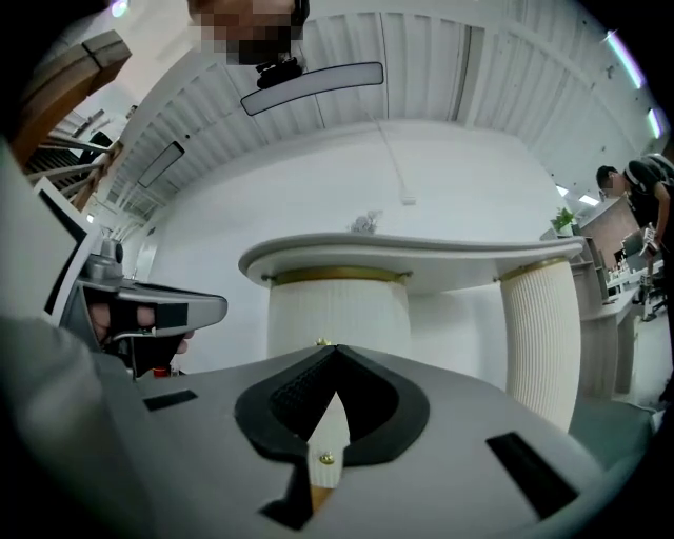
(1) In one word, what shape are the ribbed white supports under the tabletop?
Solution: Cylindrical
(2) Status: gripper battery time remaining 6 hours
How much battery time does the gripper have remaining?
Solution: 6 hours
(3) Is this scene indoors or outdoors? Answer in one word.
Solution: Indoors
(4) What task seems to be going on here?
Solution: Someone seems to be holding a gripper device up to a white table with ribbed supports.
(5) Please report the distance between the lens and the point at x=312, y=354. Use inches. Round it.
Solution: 4
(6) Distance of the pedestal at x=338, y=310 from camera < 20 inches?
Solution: yes
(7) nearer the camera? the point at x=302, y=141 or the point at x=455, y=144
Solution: point at x=455, y=144
